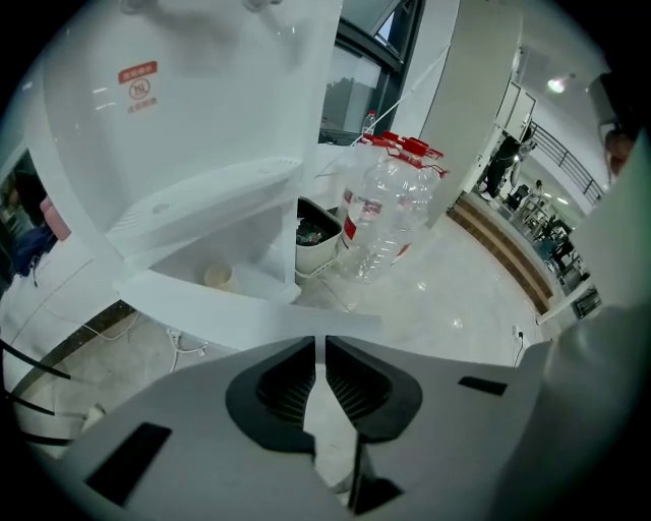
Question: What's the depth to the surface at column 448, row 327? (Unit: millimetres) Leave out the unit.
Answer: 564

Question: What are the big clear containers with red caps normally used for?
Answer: They are normally used for holding drinking water.

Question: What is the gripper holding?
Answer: Nothing, it is empty.

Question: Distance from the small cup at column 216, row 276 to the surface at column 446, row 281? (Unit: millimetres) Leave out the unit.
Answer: 1080

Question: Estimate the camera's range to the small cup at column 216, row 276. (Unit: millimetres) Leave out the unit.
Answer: 357

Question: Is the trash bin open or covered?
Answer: The bin is open at the top, with its contents visible.

